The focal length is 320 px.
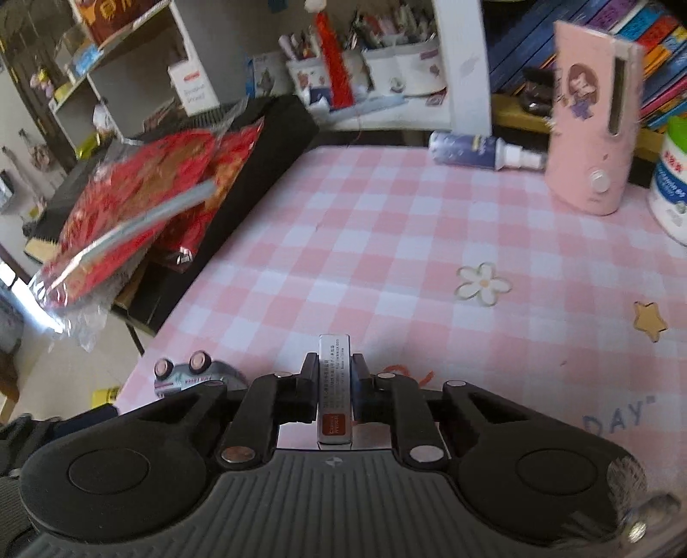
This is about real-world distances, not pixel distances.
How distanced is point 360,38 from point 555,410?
548mm

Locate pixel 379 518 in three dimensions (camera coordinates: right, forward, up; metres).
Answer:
(0.008, 0.041, -0.037)

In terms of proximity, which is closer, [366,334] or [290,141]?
[366,334]

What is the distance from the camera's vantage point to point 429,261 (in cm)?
23.2

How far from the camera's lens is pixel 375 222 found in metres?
0.274

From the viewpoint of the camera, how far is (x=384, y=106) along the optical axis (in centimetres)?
43.4

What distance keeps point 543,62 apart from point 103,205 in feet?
2.020

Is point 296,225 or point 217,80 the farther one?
point 217,80

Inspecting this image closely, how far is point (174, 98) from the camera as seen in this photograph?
68.4cm

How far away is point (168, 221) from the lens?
263 mm

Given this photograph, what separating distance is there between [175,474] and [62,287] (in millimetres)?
347

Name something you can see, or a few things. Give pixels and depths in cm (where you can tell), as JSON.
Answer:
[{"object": "red label", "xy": [333, 424], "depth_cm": 10.7}, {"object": "toy car", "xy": [193, 376]}]

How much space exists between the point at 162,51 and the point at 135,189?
2.106 ft

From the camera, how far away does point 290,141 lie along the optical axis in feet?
1.231

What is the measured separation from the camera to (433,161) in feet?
1.034

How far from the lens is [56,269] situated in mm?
298

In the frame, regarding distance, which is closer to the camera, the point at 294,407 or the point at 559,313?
the point at 294,407

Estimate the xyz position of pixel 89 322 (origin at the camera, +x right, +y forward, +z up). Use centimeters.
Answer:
(-20.5, 21.5, -3.2)
